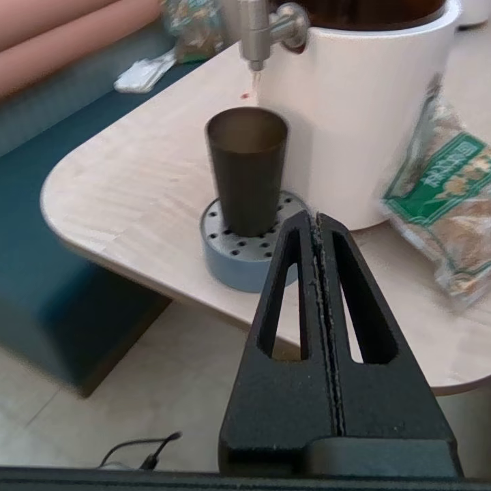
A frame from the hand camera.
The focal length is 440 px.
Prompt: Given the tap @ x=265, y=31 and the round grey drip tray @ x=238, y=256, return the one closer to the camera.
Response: The tap.

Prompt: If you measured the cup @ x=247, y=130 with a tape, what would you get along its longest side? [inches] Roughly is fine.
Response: 5 in.

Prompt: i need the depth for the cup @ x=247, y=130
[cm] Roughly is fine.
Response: 42 cm.

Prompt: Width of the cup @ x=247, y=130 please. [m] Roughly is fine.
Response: 0.06 m.

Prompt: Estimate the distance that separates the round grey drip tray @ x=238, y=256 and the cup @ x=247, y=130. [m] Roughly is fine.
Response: 0.12 m.

